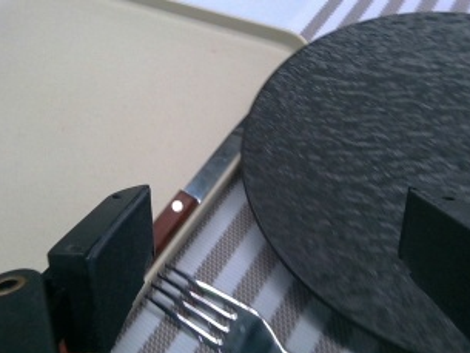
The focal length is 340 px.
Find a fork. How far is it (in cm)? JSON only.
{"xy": [238, 335], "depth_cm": 15.4}
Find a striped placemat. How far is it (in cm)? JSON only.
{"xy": [227, 256], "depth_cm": 17.5}
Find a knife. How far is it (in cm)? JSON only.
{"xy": [190, 196], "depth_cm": 19.2}
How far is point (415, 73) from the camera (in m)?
0.201
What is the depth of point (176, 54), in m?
0.267
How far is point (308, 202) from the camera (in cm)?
16.6
